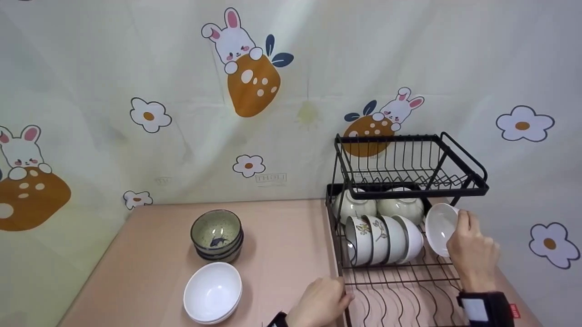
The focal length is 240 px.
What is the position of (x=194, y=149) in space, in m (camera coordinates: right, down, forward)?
(-0.261, -0.032, 0.618)

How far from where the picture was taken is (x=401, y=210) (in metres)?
0.64

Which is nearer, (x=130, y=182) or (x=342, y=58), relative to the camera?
(x=342, y=58)

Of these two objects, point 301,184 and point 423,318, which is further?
point 301,184

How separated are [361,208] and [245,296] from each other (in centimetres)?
35.4

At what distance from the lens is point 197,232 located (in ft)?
1.86

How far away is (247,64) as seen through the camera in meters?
0.48

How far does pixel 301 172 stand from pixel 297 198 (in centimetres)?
12.0

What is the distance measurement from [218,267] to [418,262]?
1.573 feet

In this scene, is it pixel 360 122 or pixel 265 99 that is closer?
pixel 265 99

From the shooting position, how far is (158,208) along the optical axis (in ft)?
2.44

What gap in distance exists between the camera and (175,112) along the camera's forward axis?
21.37 inches

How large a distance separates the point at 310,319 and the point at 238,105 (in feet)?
1.39

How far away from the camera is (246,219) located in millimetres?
703

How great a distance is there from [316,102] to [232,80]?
18.9cm

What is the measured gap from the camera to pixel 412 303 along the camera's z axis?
1.690 feet

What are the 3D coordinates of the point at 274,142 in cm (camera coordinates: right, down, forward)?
(-5.1, -5.0, 60.7)

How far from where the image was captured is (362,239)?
0.52m

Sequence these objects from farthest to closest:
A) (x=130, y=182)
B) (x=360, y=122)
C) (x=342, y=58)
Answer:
(x=130, y=182) → (x=360, y=122) → (x=342, y=58)

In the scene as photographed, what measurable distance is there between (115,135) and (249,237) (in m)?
0.42

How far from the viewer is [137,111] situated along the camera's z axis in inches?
20.80

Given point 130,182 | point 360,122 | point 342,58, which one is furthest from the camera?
point 130,182

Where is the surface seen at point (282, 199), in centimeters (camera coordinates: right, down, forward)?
(-3.9, 11.9, 75.8)
